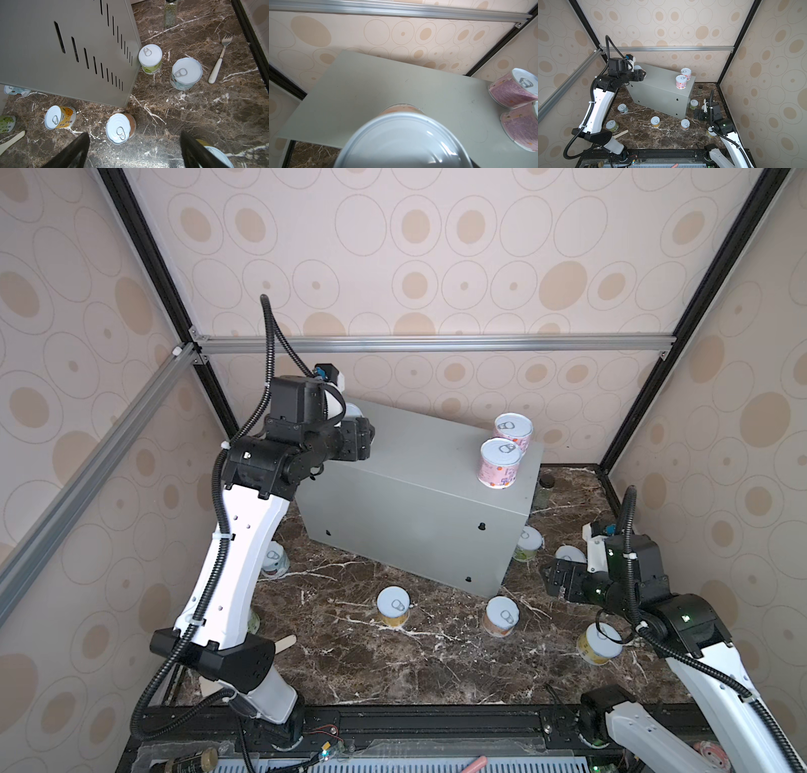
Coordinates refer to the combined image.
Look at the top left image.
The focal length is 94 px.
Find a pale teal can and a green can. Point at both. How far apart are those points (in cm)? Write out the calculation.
Pale teal can: pixel (186, 73), depth ≈ 25.6 cm
Green can: pixel (150, 58), depth ≈ 29.6 cm
Gap across the image ≈ 10.2 cm
Depth gap = 29.6 − 25.6 = 4.0 cm
Distance = √(gap across the image² + depth gap²) = √(10.2² + 4.0²) = 11.0 cm
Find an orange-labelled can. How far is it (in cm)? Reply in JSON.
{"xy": [120, 129], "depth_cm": 26.0}
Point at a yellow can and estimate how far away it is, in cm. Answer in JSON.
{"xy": [218, 154], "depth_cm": 19.4}
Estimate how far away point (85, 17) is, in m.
0.119
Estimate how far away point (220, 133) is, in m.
0.248
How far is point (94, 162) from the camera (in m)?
0.312
